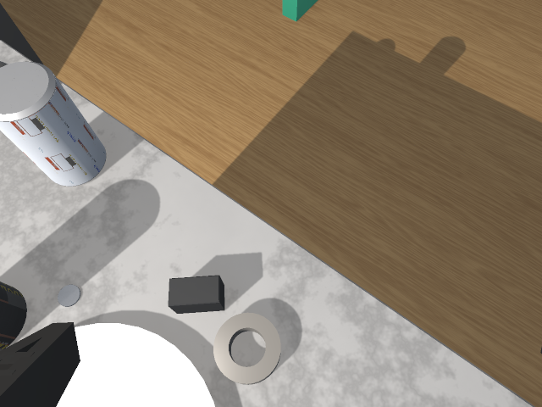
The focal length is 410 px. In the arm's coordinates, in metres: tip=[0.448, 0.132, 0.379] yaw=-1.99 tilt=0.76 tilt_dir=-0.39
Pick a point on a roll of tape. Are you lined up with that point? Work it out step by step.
Roll of tape: at (229, 337)
Going straight down, the gripper lands at: (289, 384)
Error right in the picture ≈ -0.051 m
Error up in the picture ≈ 0.038 m
Picture right, in the arm's axes = (cos(yaw), sin(yaw)) = (cos(-1.99), sin(-1.99)) = (-0.407, -0.913)
Picture up, in the arm's axes = (-sin(yaw), cos(yaw)) = (0.913, -0.407)
Move = error right · picture right + error up · picture up = -0.051 · (-0.407, -0.913) + 0.038 · (0.913, -0.407) = (0.055, 0.031) m
Goal = tip + move = (0.448, 0.132) + (0.055, 0.031) = (0.503, 0.163) m
Distance to move = √(0.055² + 0.031²) = 0.063 m
Lined up (within 0.02 m)? 0.063 ≥ 0.02, so no
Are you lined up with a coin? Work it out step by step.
Coin: at (69, 295)
Going straight down, the gripper lands at: (289, 384)
Error right in the picture ≈ -0.208 m
Error up in the picture ≈ 0.081 m
Picture right, in the arm's axes = (cos(yaw), sin(yaw)) = (cos(-1.99), sin(-1.99)) = (-0.407, -0.913)
Picture up, in the arm's axes = (-sin(yaw), cos(yaw)) = (0.913, -0.407)
Move = error right · picture right + error up · picture up = -0.208 · (-0.407, -0.913) + 0.081 · (0.913, -0.407) = (0.159, 0.157) m
Goal = tip + move = (0.448, 0.132) + (0.159, 0.157) = (0.607, 0.289) m
Distance to move = √(0.159² + 0.157²) = 0.223 m
Lined up (within 0.02 m)? 0.223 ≥ 0.02, so no
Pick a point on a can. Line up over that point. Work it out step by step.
Can: at (48, 125)
Going straight down, the gripper lands at: (289, 384)
Error right in the picture ≈ -0.206 m
Error up in the picture ≈ 0.208 m
Picture right, in the arm's axes = (cos(yaw), sin(yaw)) = (cos(-1.99), sin(-1.99)) = (-0.407, -0.913)
Picture up, in the arm's axes = (-sin(yaw), cos(yaw)) = (0.913, -0.407)
Move = error right · picture right + error up · picture up = -0.206 · (-0.407, -0.913) + 0.208 · (0.913, -0.407) = (0.274, 0.103) m
Goal = tip + move = (0.448, 0.132) + (0.274, 0.103) = (0.722, 0.235) m
Distance to move = √(0.274² + 0.103²) = 0.293 m
Already lined up (within 0.02 m)? 0.293 ≥ 0.02, so no
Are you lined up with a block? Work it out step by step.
Block: at (196, 294)
Going straight down, the gripper lands at: (289, 384)
Error right in the picture ≈ -0.079 m
Error up in the picture ≈ 0.071 m
Picture right, in the arm's axes = (cos(yaw), sin(yaw)) = (cos(-1.99), sin(-1.99)) = (-0.407, -0.913)
Picture up, in the arm's axes = (-sin(yaw), cos(yaw)) = (0.913, -0.407)
Move = error right · picture right + error up · picture up = -0.079 · (-0.407, -0.913) + 0.071 · (0.913, -0.407) = (0.097, 0.043) m
Goal = tip + move = (0.448, 0.132) + (0.097, 0.043) = (0.545, 0.175) m
Distance to move = √(0.097² + 0.043²) = 0.106 m
Lined up (within 0.02 m)? 0.106 ≥ 0.02, so no
